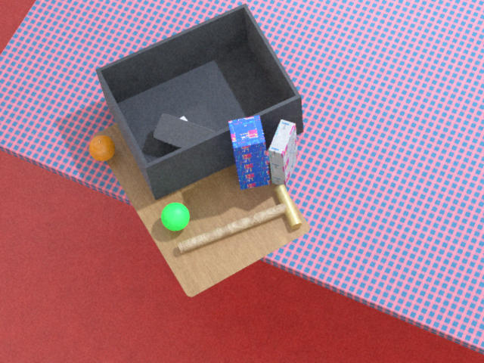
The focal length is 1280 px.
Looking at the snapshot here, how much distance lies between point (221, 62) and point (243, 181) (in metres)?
0.366

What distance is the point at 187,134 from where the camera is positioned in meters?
3.096

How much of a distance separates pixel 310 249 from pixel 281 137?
10.81 inches

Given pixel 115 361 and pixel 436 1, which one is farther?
pixel 115 361

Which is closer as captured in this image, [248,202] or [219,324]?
[248,202]

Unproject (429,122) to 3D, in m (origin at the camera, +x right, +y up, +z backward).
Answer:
(0.459, 0.145, -3.124)

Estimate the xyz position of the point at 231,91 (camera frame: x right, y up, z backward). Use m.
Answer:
(-0.026, 0.226, -3.201)

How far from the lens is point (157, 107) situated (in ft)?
10.487

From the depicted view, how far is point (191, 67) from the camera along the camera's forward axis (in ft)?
10.591

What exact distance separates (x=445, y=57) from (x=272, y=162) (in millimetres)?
560

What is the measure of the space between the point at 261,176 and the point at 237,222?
0.125 m

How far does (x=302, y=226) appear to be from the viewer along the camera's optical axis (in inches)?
119.03

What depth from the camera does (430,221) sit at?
9.861 ft

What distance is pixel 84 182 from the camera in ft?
10.263

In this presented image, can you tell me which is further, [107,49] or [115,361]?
[115,361]

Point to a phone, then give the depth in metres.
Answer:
[178,131], 3.099 metres

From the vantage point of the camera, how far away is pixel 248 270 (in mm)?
3833

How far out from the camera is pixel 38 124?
3204 millimetres

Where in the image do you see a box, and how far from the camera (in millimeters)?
(249, 152), 2919 millimeters
